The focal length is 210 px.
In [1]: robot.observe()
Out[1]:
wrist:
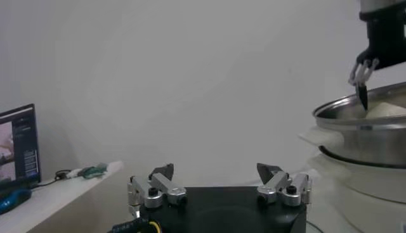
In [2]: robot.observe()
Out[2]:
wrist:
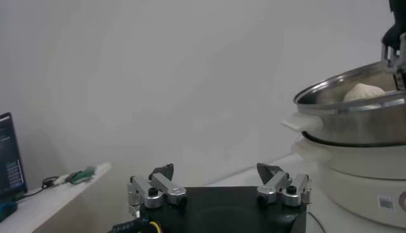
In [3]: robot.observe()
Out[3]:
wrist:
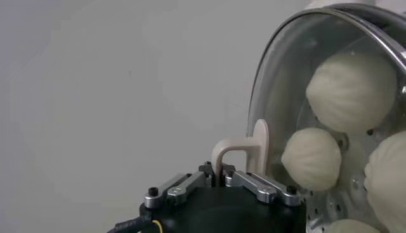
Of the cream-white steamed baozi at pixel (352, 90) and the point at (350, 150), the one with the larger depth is the point at (350, 150).
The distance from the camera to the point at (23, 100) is 44.7cm.
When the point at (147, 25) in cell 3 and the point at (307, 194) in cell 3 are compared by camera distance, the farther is the point at (147, 25) in cell 3.
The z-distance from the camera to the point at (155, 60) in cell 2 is 65.9cm.
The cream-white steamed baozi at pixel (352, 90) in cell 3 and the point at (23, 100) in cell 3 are 58.8cm apart.
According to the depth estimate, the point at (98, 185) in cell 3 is 47.5cm from the camera.
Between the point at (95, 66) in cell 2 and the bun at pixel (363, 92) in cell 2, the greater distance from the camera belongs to the point at (95, 66) in cell 2.
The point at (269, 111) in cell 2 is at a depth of 67.7cm.
